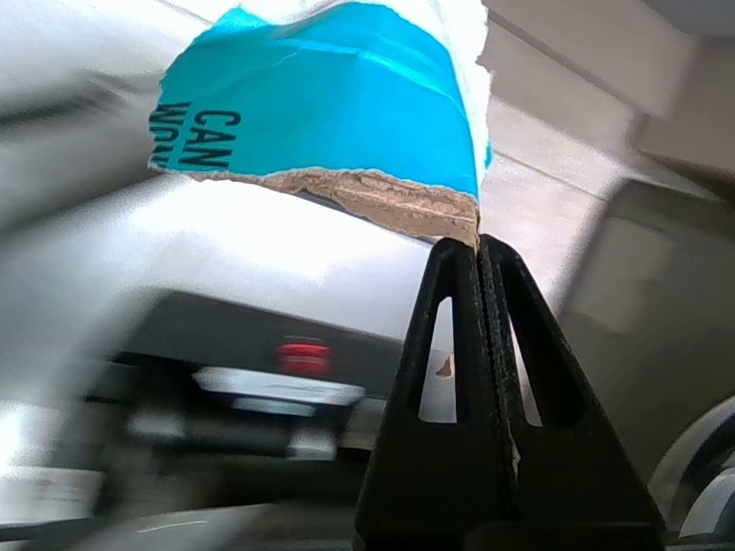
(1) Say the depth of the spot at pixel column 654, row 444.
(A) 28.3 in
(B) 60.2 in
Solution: A
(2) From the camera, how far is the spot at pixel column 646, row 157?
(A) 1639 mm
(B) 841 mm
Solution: B
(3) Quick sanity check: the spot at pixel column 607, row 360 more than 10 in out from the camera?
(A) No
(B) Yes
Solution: B
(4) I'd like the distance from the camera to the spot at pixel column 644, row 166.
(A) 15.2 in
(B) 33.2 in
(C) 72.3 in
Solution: B
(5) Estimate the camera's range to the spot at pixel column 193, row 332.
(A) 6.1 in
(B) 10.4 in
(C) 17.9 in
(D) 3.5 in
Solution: C
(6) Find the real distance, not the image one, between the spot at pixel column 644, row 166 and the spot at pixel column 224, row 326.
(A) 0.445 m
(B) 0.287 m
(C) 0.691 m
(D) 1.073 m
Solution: C
